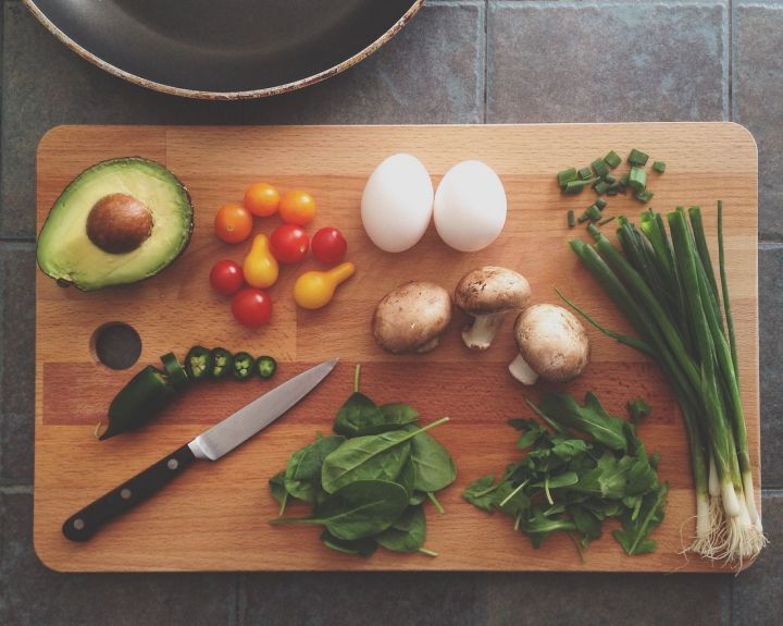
Prompt: Judging by the image, how wide do you think the button mushroom at pixel (x=489, y=302) is?
Response: 4.1 centimeters

Prompt: gripper aperture needed for the jalapeno pepper at pixel (x=138, y=402)?
Response: 2.5 centimeters

Prompt: What would you say the width of the avocado half is?
Response: 7.1 centimeters

